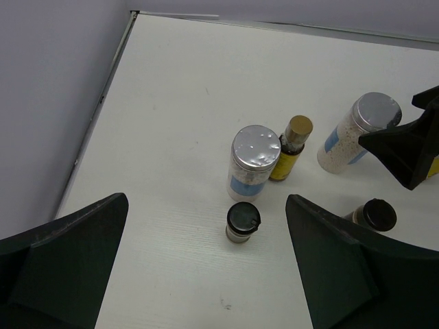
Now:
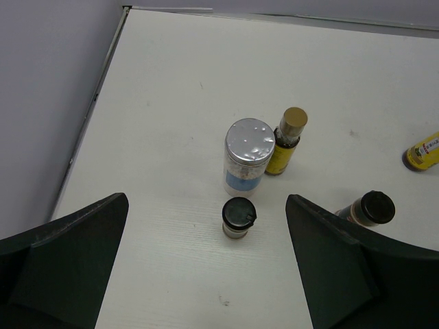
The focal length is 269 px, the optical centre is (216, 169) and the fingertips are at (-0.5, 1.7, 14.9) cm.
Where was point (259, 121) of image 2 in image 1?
[265, 128]
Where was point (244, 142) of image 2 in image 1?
[251, 148]
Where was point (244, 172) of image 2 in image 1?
[249, 177]
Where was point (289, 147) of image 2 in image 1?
[293, 154]
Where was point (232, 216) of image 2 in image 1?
[237, 221]
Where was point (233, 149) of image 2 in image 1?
[240, 154]
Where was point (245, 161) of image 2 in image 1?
[251, 166]
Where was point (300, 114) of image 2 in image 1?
[305, 122]
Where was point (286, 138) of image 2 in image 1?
[291, 145]
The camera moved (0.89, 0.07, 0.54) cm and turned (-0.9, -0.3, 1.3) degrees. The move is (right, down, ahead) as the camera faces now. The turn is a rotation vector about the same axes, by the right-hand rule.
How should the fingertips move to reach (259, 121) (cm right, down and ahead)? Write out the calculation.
Match in image 1: (265, 128)
Lens distortion: small
With the camera's turn undone = (265, 128) rotated by (0.9, 0.3, -1.3) degrees = (266, 123)
Shift in x = 266 - 259 = 7 px, too small to triangulate
Estimated depth ≈ 30.9 cm
Right of the camera = (x - centre x) * depth / focal length = (259 - 216) * 30.9 / 269 = 4.9 cm
Down from the camera = (y - centre y) * depth / focal length = (121 - 169) * 30.9 / 269 = -5.5 cm
Offset = (right, down, depth) - fingertips = (4.9, -5.5, 30.9) - (-0.5, 1.7, 14.9) = (5.4, -7.2, 16.0) cm
Would closing now pinch that exact spot? no
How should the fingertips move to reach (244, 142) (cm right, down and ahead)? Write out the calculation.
Match in image 1: (251, 148)
Lens distortion: small
With the camera's turn undone = (251, 148) rotated by (0.9, 0.3, -1.3) degrees = (252, 143)
Shift in x = 252 - 244 = 8 px, too small to triangulate
Estimated depth ≈ 30.1 cm
Right of the camera = (x - centre x) * depth / focal length = (244 - 216) * 30.1 / 269 = 3.1 cm
Down from the camera = (y - centre y) * depth / focal length = (142 - 169) * 30.1 / 269 = -3.0 cm
Offset = (right, down, depth) - fingertips = (3.1, -3.0, 30.1) - (-0.5, 1.7, 14.9) = (3.6, -4.7, 15.2) cm
Would closing now pinch that exact spot? no
